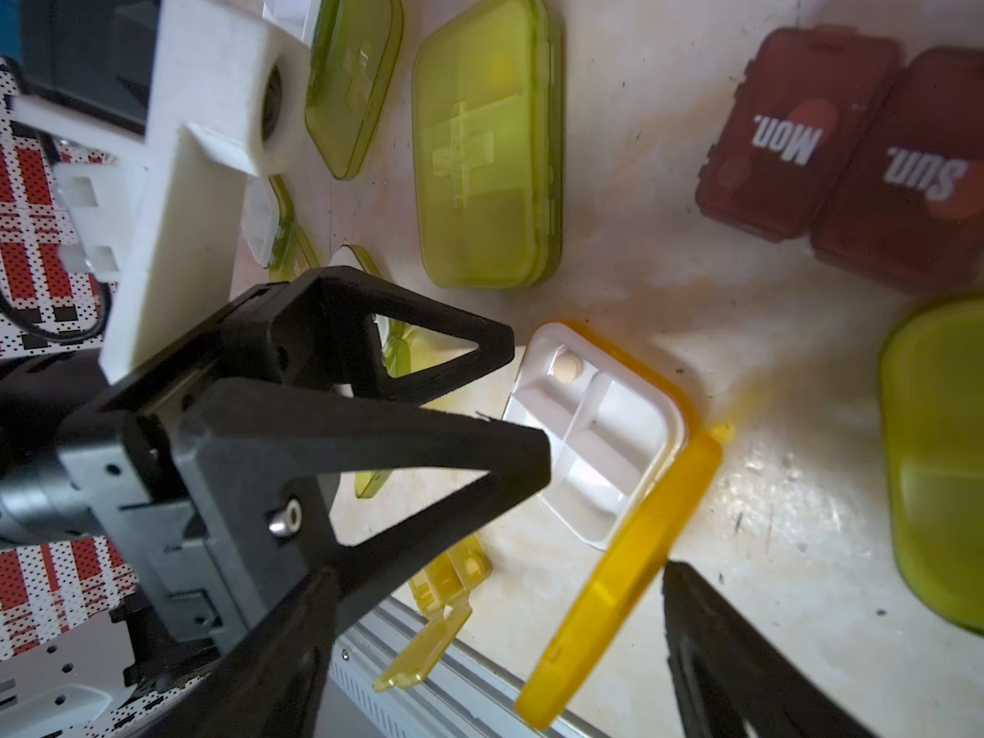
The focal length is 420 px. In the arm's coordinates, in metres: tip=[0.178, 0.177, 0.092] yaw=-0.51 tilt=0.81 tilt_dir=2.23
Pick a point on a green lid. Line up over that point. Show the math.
Green lid: at (488, 122)
Going straight down, the gripper lands at: (636, 493)
Offset right in the picture ≈ -0.060 m
Offset up in the picture ≈ 0.123 m
Picture right, in the arm's axes = (cos(yaw), sin(yaw)) = (cos(-0.51), sin(-0.51)) = (0.873, -0.488)
Picture up, in the arm's axes = (-sin(yaw), cos(yaw)) = (0.488, 0.873)
Move = offset right · picture right + offset up · picture up = -0.060 · (0.873, -0.488) + 0.123 · (0.488, 0.873) = (0.008, 0.137) m
Goal = tip + move = (0.178, 0.177) + (0.008, 0.137) = (0.186, 0.314) m
Distance to move = √(0.008² + 0.137²) = 0.137 m
Lined up already (within 0.02 m)? 0.137 ≥ 0.02, so no
